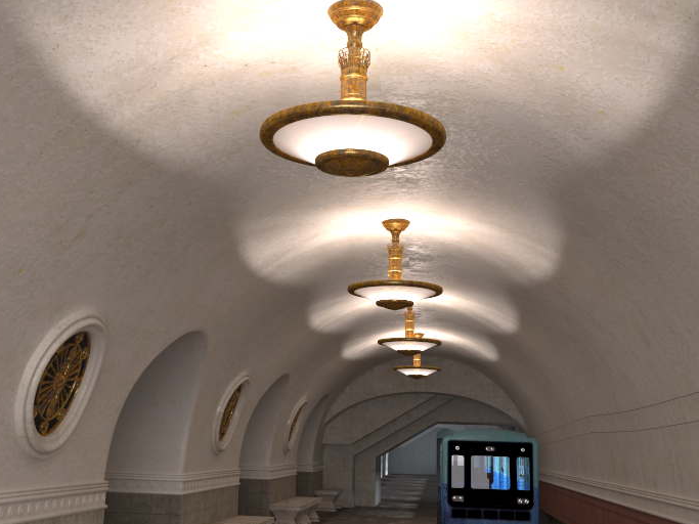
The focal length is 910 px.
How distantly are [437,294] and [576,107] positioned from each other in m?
4.18

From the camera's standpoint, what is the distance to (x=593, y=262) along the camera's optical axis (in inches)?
333

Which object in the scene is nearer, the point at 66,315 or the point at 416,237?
the point at 66,315

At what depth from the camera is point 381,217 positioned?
9577mm

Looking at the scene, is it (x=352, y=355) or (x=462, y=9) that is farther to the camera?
(x=352, y=355)

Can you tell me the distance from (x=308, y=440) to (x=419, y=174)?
52.5 feet

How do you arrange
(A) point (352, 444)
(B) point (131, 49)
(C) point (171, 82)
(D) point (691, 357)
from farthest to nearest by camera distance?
(A) point (352, 444) > (D) point (691, 357) > (C) point (171, 82) > (B) point (131, 49)

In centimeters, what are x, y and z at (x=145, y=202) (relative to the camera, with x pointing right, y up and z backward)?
(-152, 45, -673)

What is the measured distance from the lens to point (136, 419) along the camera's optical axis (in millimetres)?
11421

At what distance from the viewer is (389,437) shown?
25.9 metres

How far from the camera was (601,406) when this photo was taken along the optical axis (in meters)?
12.5

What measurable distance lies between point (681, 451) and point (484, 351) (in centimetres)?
1015

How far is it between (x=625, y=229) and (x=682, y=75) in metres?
2.60

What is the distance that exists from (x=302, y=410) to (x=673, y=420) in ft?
36.7

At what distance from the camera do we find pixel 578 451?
15559 millimetres

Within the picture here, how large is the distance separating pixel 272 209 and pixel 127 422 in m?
4.47

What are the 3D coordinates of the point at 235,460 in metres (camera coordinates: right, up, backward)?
(-1.79, -3.12, -14.23)

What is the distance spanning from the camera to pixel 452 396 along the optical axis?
82.4 feet

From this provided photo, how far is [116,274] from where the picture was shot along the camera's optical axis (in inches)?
287

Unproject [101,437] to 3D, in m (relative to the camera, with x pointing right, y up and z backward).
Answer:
(-2.33, -1.65, -8.44)

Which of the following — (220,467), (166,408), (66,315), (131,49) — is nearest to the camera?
(131,49)

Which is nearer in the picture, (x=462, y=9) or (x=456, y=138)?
(x=462, y=9)

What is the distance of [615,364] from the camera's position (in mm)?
10527
